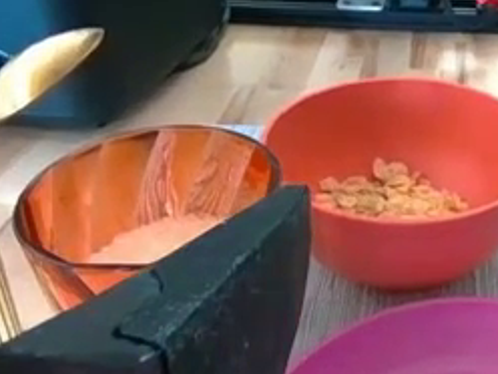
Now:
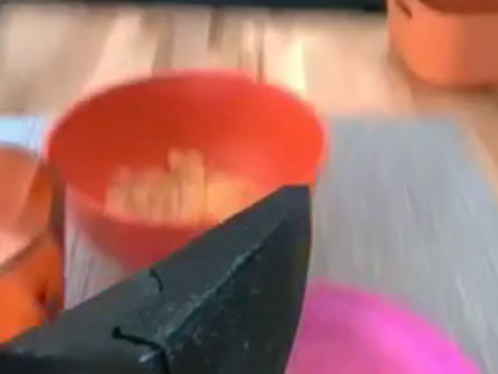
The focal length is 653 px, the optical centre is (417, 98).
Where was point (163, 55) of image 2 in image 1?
[368, 72]
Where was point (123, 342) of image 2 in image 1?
on the gripper
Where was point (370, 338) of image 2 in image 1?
out of view
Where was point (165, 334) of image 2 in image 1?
on the gripper
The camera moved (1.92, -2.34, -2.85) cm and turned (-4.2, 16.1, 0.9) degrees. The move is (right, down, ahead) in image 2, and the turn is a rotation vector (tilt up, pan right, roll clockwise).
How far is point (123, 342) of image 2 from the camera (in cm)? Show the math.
Match in image 1: it moves with the camera, so can't triangulate
Depth by eye ≈ 5.7 cm
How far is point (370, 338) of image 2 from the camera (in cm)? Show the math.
Match in image 1: out of view, so can't triangulate
Depth by eye ≈ 32.8 cm
